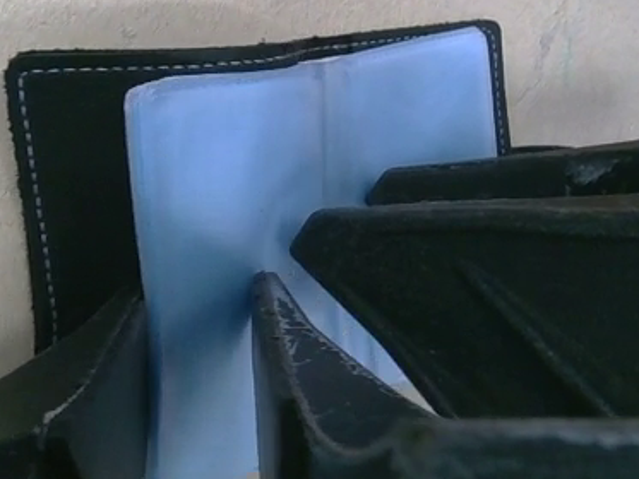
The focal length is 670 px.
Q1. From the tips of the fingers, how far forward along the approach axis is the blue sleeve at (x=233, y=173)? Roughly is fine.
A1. Close to 0.02 metres.

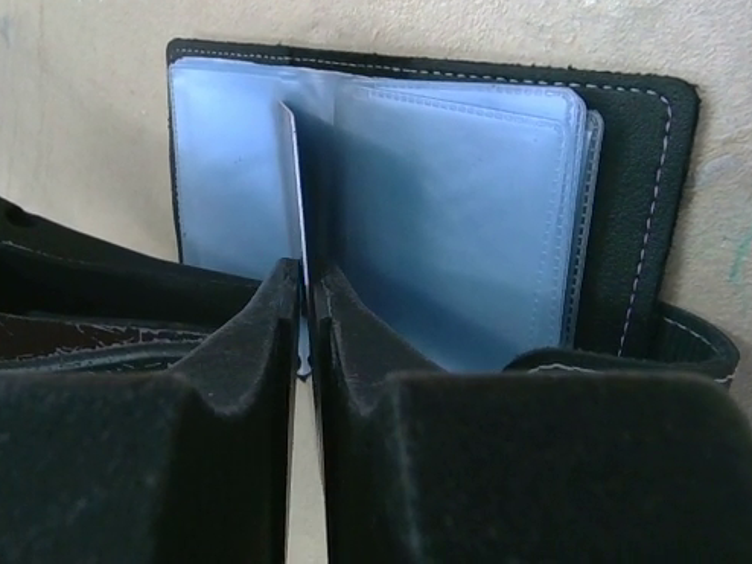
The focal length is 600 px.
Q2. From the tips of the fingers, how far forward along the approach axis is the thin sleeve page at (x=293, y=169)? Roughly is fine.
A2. Close to 0.03 metres.

